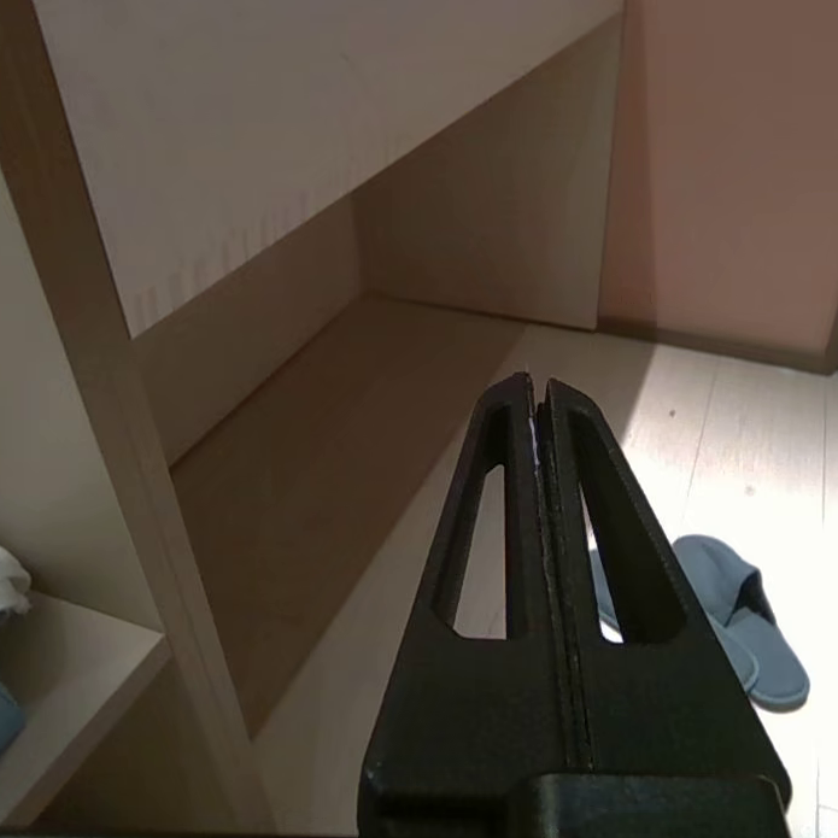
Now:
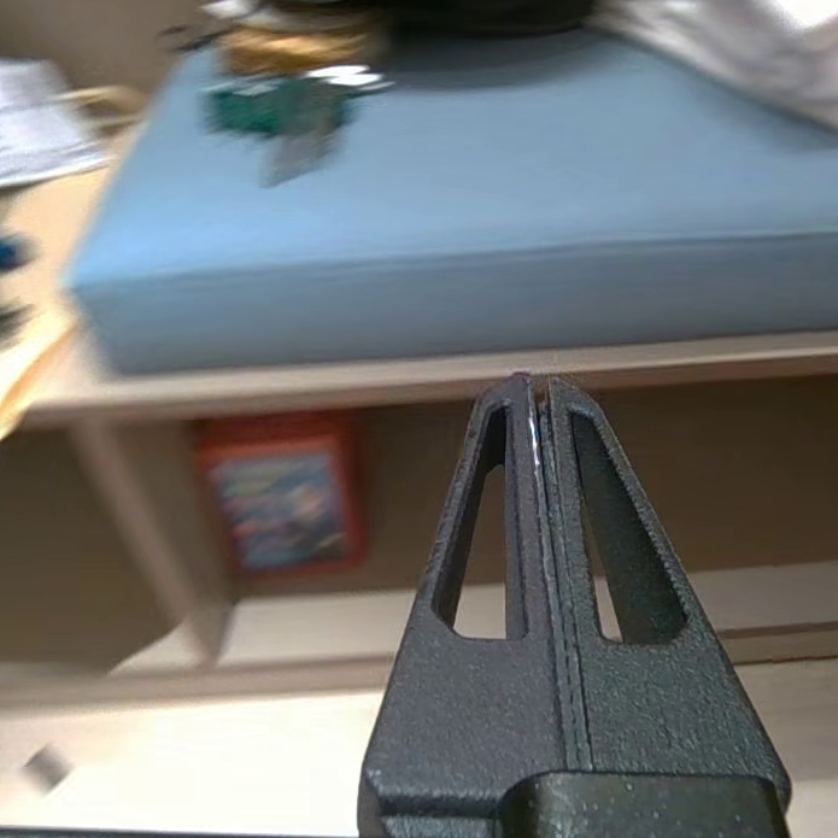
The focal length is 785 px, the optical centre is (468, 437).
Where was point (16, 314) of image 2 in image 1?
out of view
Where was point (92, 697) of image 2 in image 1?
out of view
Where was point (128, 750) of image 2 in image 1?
out of view
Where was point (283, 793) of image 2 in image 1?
out of view
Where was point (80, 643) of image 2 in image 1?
out of view
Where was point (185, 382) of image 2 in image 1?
out of view
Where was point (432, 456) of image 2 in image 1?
hidden
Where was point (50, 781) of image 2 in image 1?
out of view
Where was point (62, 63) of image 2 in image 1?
out of view
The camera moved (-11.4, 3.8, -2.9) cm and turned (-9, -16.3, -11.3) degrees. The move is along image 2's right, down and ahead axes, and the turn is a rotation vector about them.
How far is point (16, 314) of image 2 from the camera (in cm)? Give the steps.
Same point in image 1: out of view, so can't triangulate
Depth by eye ≈ 58.8 cm
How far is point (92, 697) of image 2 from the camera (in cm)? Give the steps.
Same point in image 1: out of view, so can't triangulate
Depth by eye ≈ 79.9 cm
